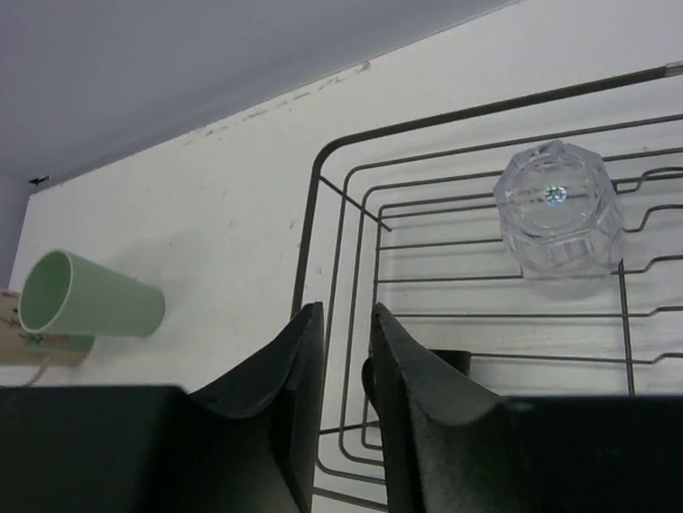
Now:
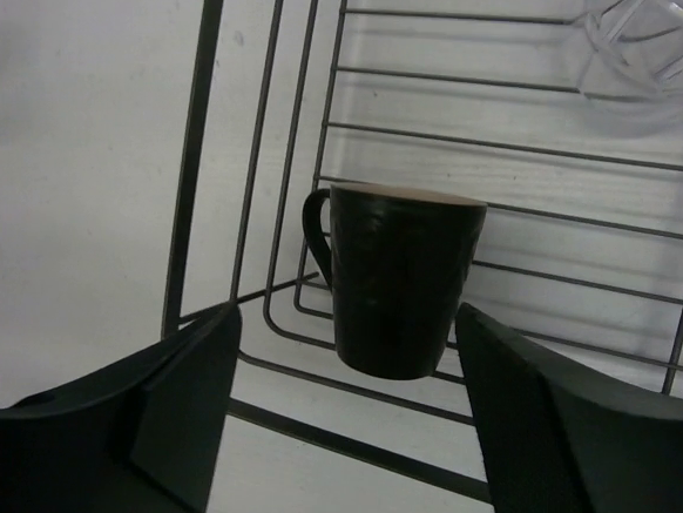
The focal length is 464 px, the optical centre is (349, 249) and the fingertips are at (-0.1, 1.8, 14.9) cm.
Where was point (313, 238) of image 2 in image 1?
[370, 391]
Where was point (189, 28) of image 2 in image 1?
[288, 269]
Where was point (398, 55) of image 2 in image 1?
[416, 269]
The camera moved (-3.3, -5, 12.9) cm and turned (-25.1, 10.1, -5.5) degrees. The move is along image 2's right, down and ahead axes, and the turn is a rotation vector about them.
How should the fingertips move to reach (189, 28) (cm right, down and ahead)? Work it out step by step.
Same point in image 1: (288, 269)
Lens distortion: small, but the point shifts too little to triangulate reliably
Depth ≈ 29.6 cm
Right of the camera ≈ -10.4 cm
Down from the camera ≈ -14.2 cm
Offset = (right, down, depth) - fingertips = (-10.4, -14.2, 29.6) - (-0.1, 1.8, 14.9) = (-10.3, -16.0, 14.7) cm
Between the fingers? no
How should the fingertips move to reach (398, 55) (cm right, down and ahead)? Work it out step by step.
Same point in image 1: (416, 269)
Lens distortion: small
Without the rotation = (416, 269) rotated by (25.1, -10.1, 5.5) degrees = (343, 59)
Shift in x = 343 - 398 = -55 px
Pixels from centre = 343 - 349 = -6 px
Depth = (focal length * move right - pixels from centre * move ahead) / shift = (464 * (-3.3) - (-6) * 12.9) / (-55) = (-1531.2 - (-77.4)) / (-55) = -1453.8 / (-55) = 26.4 cm
Right of the camera = (x - centre x) * depth / focal length = (398 - 349) * 26.4 / 464 = 2.8 cm
Down from the camera = (y - centre y) * depth / focal length = (55 - 249) * 26.4 / 464 = -11.0 cm
Offset = (right, down, depth) - fingertips = (2.8, -11.0, 26.4) - (-0.1, 1.8, 14.9) = (2.9, -12.8, 11.5) cm
Between the fingers? no
